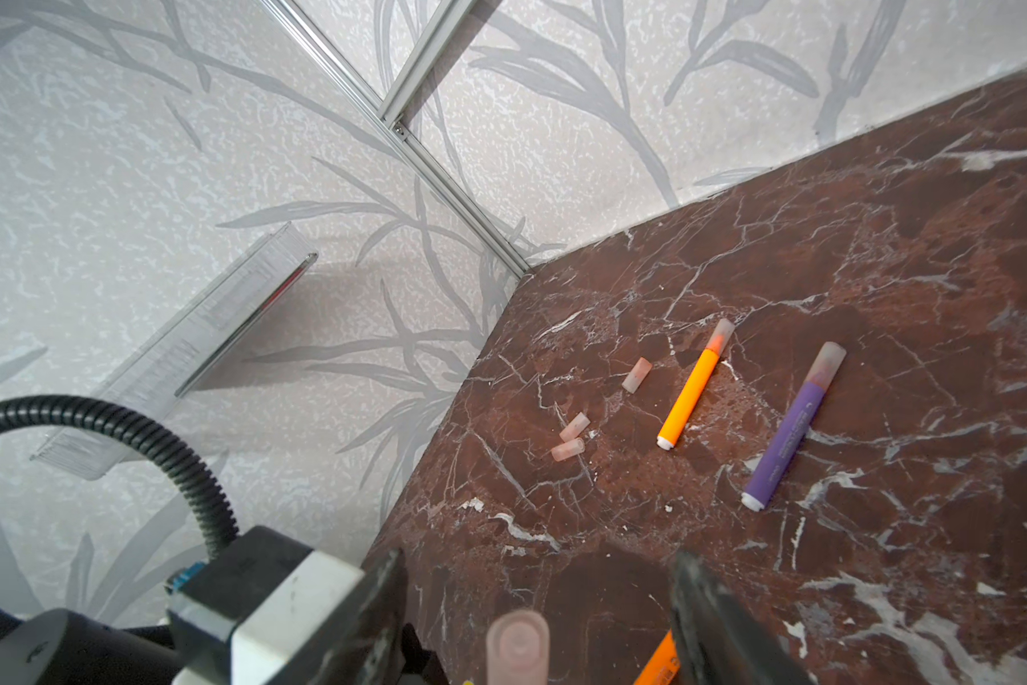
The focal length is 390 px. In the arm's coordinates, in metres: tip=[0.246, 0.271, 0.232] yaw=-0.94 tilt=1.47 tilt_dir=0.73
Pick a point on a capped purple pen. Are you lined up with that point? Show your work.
Capped purple pen: pixel (792, 427)
Spot straight below the gripper: below the picture
Error right in the picture ≈ 0.069 m
Error up in the picture ≈ 0.147 m
Picture right, in the arm's axes = (cos(yaw), sin(yaw)) = (cos(-0.94), sin(-0.94)) = (0.590, -0.808)
Picture up, in the arm's axes = (-sin(yaw), cos(yaw)) = (0.808, 0.590)
Move = error right × picture right + error up × picture up = 0.069 × (0.590, -0.808) + 0.147 × (0.808, 0.590) = (0.159, 0.031) m
New position = tip + move = (0.246, 0.271) + (0.159, 0.031) = (0.405, 0.302) m
Length of the move = √(0.159² + 0.031²) = 0.162 m
Lined up (within 0.02 m)? 0.162 ≥ 0.02, so no
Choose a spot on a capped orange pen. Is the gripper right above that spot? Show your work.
Capped orange pen: pixel (691, 391)
Spot straight below the gripper: below the picture
Error right in the picture ≈ 0.017 m
Error up in the picture ≈ 0.220 m
Picture right, in the arm's axes = (cos(yaw), sin(yaw)) = (cos(-0.94), sin(-0.94)) = (0.590, -0.808)
Picture up, in the arm's axes = (-sin(yaw), cos(yaw)) = (0.808, 0.590)
Move = error right × picture right + error up × picture up = 0.017 × (0.590, -0.808) + 0.220 × (0.808, 0.590) = (0.188, 0.116) m
New position = tip + move = (0.246, 0.271) + (0.188, 0.116) = (0.434, 0.387) m
Length of the move = √(0.188² + 0.116²) = 0.221 m
Lined up (within 0.02 m)? 0.221 ≥ 0.02, so no
